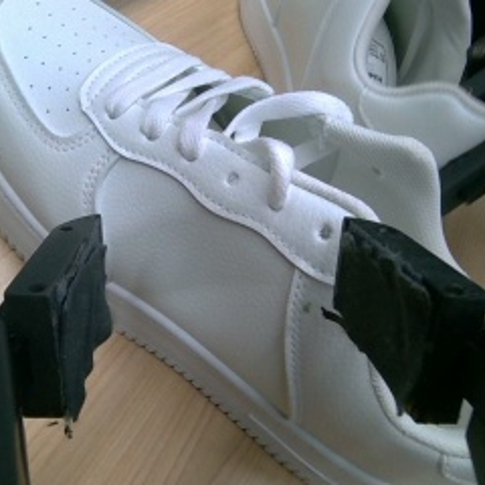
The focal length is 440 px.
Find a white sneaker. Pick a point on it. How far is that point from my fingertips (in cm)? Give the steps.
Where the fingertips would meet: at (217, 250), depth ≈ 11.2 cm
White sneaker: at (89, 110), depth ≈ 15.3 cm
Forward = object depth − fingertip depth = 15.3 − 11.2 = 4.1 cm
Right of the fingertips ≈ -4.1 cm
Down from the fingertips ≈ -4.8 cm
Total distance = √(forward² + right² + down²) = √(4.1² + (-4.1)² + (-4.8)²) = 7.5 cm
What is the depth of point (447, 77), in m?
0.219
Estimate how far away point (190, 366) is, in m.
0.173
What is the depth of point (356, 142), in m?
0.146
